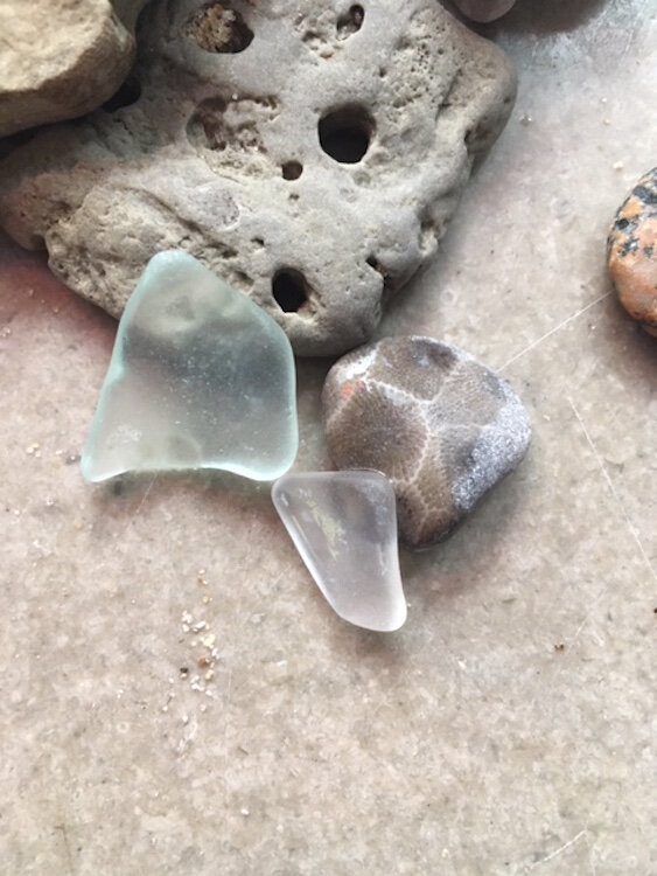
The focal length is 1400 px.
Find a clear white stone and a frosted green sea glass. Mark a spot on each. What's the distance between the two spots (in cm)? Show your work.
Clear white stone: pixel (347, 542), depth ~ 16.0 cm
Frosted green sea glass: pixel (194, 382), depth ~ 16.1 cm
Gap in the image plane ~ 2.5 cm
Depth gap = 16.1 - 16.0 = 0.1 cm
Distance = sqrt(gap in the image plane**2 + depth gap**2) = sqrt(2.5**2 + 0.1**2) = 2.5 cm
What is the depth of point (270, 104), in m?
0.162
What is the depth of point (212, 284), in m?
0.158
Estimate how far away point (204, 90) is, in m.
0.162
